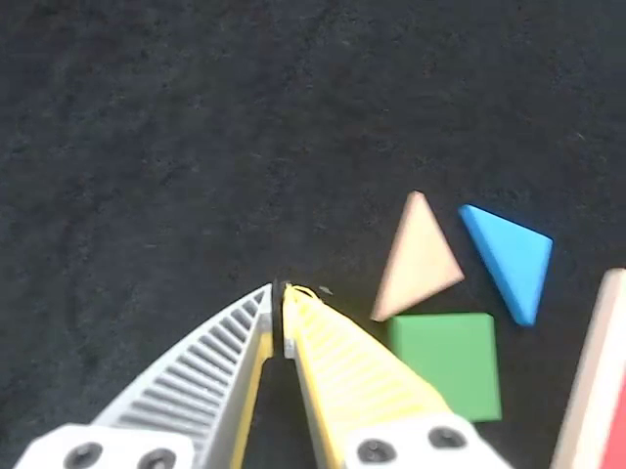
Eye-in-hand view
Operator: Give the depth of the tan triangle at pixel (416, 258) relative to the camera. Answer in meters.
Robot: Around 0.155 meters.
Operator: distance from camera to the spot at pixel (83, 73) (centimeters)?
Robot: Around 15.9 centimeters.
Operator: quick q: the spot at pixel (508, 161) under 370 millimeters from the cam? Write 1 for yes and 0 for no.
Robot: 1
